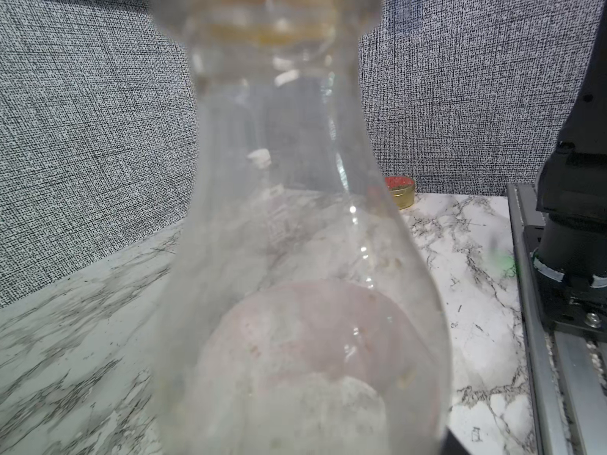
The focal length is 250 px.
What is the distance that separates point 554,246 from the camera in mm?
271

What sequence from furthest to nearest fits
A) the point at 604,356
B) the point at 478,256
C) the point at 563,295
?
the point at 478,256
the point at 563,295
the point at 604,356

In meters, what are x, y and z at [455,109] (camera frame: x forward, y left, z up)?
(0.525, -0.320, 0.233)

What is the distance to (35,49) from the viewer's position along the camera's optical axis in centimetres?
46.7

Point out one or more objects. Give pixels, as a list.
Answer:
- red-label bottle (296, 275)

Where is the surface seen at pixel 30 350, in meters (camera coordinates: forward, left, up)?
(0.338, 0.346, -0.146)

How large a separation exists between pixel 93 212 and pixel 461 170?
801 mm

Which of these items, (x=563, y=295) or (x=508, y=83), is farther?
(x=508, y=83)

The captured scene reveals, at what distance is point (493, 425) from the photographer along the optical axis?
0.177 metres

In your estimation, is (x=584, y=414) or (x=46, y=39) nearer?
(x=584, y=414)

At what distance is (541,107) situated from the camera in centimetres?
45.4

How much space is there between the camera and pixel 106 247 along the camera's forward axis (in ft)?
1.876

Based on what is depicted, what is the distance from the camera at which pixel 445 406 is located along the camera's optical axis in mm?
193

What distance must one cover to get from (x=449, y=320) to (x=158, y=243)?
0.551 m

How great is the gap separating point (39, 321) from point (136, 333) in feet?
0.605

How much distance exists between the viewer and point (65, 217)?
20.53 inches

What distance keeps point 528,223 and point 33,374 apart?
2.219 feet

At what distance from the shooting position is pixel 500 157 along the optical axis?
51.6cm
